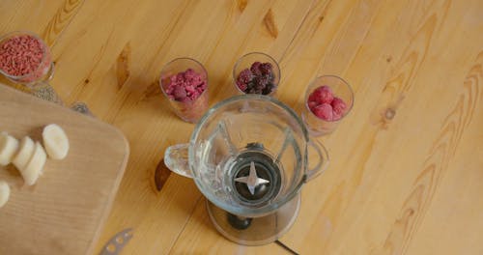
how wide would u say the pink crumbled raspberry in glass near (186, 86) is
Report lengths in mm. ~60 millimetres
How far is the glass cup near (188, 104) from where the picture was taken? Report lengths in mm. ~983 millimetres
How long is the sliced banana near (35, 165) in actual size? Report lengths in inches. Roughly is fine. ~2 inches
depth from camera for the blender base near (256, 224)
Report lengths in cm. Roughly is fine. ~97 centimetres
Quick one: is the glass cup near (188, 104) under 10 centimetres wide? yes
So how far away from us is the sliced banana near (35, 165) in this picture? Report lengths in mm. ~903 millimetres
